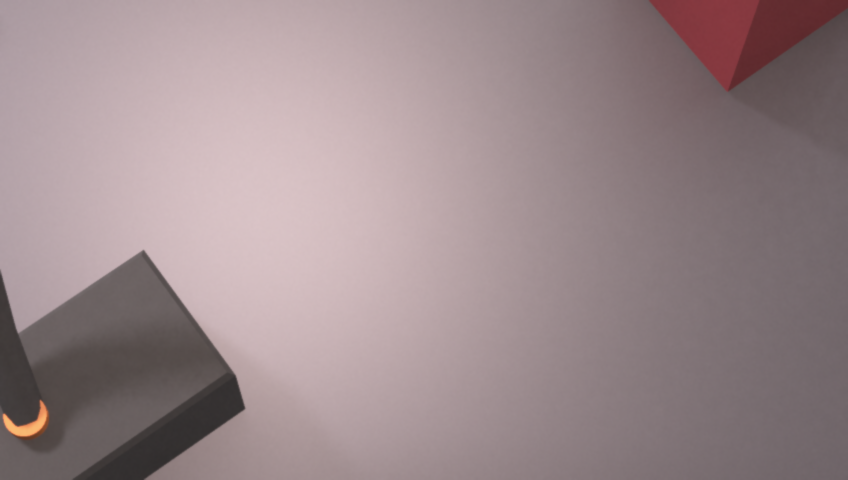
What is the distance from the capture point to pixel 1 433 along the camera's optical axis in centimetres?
68.2

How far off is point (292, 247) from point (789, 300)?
181 millimetres

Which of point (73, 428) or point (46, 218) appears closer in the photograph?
point (73, 428)

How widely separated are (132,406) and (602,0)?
0.244 meters

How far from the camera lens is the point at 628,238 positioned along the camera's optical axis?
756 millimetres

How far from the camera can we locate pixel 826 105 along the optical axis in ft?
2.540

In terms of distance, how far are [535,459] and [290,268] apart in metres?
0.113

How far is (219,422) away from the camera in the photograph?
0.724 meters

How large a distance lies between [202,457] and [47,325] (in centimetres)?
7.5

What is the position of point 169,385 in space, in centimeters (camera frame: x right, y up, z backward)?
(-8.5, -4.8, -68.8)

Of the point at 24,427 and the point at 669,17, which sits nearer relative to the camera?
the point at 24,427

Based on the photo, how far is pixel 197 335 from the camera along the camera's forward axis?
694 millimetres

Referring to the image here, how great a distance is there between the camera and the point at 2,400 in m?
0.677

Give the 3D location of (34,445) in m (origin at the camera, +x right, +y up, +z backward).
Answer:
(-0.128, -0.068, -0.680)

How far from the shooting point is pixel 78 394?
0.686 metres

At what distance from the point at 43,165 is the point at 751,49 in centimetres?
26.3

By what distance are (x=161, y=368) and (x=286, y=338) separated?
2.57 inches

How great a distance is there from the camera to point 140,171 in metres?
0.764

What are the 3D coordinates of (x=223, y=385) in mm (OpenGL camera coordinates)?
(-67, -49, -691)

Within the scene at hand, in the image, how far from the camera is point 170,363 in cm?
69.0

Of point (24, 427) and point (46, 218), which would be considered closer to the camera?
point (24, 427)
